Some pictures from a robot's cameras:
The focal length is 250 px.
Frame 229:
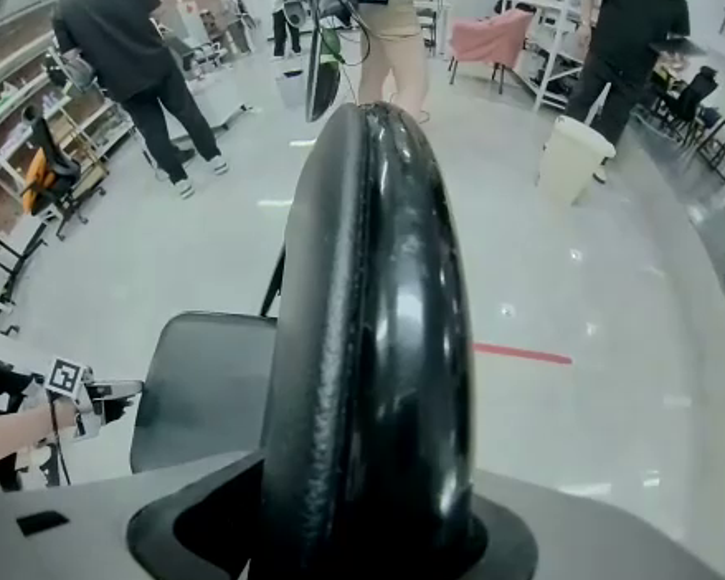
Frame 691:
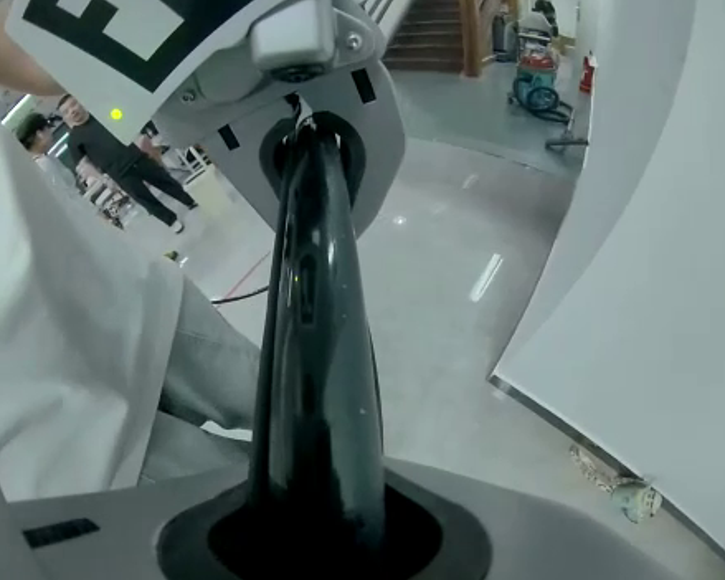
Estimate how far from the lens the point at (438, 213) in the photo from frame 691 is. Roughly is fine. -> 147 centimeters
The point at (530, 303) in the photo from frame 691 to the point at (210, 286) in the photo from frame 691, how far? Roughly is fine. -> 181 centimeters
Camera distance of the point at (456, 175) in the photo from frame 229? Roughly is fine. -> 132 centimeters
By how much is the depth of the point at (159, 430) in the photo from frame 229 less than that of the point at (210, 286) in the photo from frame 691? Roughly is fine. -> 122 centimeters
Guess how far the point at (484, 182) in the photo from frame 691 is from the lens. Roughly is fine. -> 140 centimeters
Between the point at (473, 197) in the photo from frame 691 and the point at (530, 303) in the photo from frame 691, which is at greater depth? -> The point at (473, 197) in the photo from frame 691
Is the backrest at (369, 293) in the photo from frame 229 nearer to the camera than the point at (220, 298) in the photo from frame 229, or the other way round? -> The backrest at (369, 293) in the photo from frame 229
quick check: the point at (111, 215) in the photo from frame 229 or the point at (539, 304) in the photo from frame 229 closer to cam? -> The point at (539, 304) in the photo from frame 229
